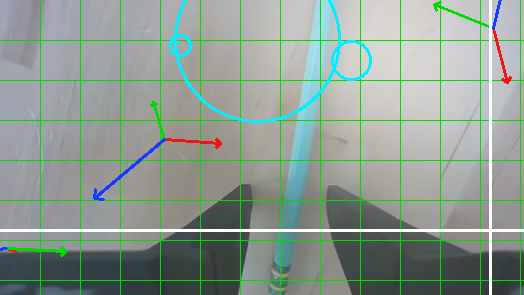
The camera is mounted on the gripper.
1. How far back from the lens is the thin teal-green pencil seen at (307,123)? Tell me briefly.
Roughly 0.094 m from the viewpoint.
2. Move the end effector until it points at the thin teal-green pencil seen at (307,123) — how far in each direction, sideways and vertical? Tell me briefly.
0.005 m right and 0.032 m up, then it's aligned.
